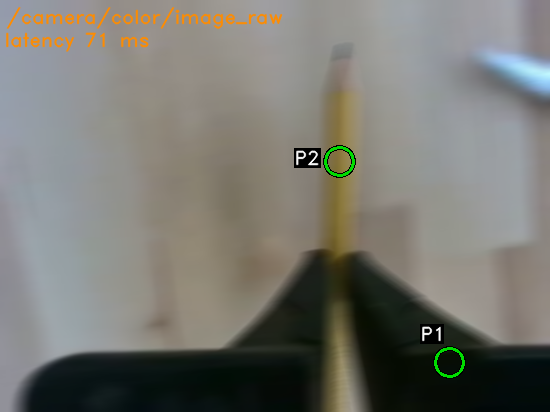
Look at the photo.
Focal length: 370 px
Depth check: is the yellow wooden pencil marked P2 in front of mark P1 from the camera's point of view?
no

